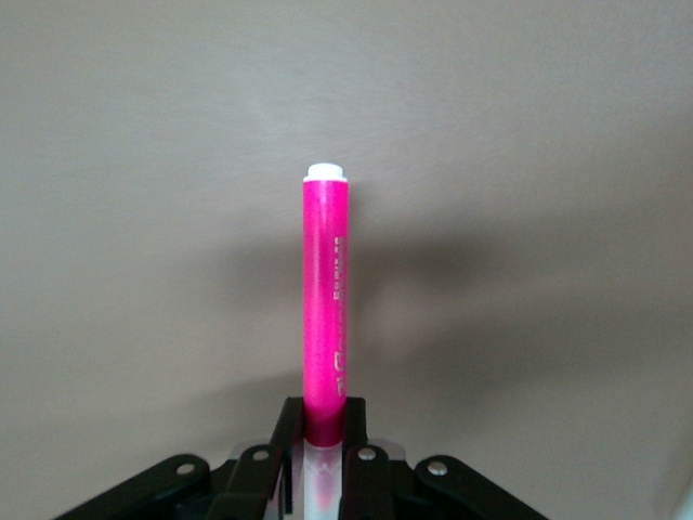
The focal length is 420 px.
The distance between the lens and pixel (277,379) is 19.6cm.
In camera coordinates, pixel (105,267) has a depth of 18.5cm.
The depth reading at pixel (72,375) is 19.5cm.
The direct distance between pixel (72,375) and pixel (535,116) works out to 23.7cm.
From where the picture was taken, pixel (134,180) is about 17.8cm away.
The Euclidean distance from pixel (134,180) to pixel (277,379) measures 10.8cm.
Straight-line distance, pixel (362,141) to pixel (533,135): 7.2cm.
